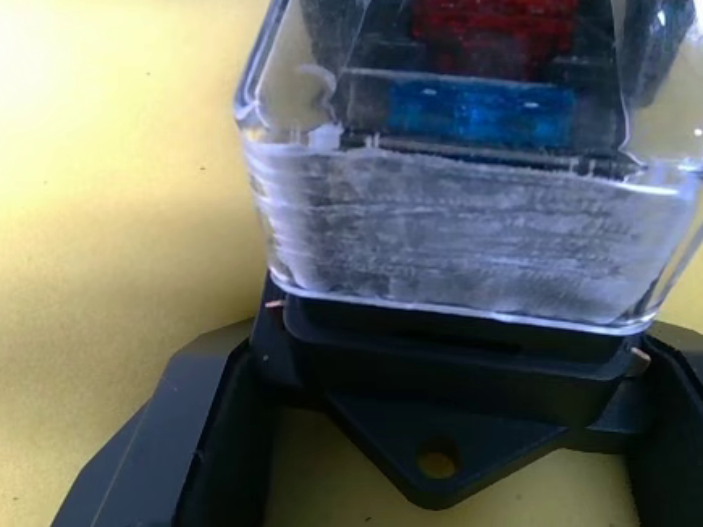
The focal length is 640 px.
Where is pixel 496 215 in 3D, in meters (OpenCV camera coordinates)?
(0.012, -0.004, 0.054)

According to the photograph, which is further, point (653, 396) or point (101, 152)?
point (101, 152)

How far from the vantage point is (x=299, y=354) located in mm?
71

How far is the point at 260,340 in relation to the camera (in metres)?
0.078

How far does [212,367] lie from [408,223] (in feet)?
0.101

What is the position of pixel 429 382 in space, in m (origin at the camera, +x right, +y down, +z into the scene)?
(0.009, 0.013, 0.071)

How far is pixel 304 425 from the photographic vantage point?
0.087 metres

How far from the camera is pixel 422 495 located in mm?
73

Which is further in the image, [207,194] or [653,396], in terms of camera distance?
[207,194]

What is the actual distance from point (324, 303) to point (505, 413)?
26 millimetres

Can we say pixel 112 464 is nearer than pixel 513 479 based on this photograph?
Yes

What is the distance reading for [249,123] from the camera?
53 mm

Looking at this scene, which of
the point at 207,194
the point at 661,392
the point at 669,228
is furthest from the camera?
the point at 207,194

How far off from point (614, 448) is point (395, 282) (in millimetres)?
43

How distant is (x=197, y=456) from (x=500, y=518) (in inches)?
1.67

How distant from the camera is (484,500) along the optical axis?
0.273ft

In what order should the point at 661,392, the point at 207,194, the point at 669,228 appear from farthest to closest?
the point at 207,194, the point at 661,392, the point at 669,228

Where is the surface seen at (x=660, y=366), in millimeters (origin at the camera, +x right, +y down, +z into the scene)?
(37, 12, 74)

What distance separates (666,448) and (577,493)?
0.053 ft

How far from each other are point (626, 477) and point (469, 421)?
0.027 meters

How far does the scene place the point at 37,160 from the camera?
0.382ft

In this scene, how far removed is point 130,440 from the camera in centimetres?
6.4

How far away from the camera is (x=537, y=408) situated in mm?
72
